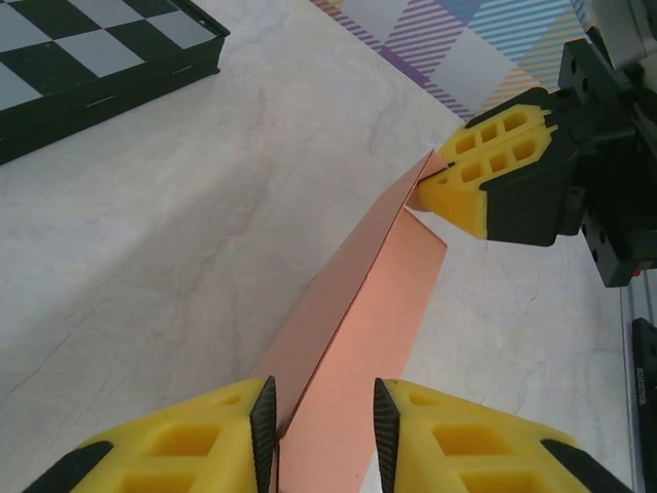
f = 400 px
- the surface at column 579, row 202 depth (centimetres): 18.1
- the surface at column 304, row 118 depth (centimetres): 40.4
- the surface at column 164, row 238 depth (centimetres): 26.5
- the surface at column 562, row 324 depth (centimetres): 39.7
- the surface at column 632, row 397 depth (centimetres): 37.9
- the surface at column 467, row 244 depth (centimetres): 40.3
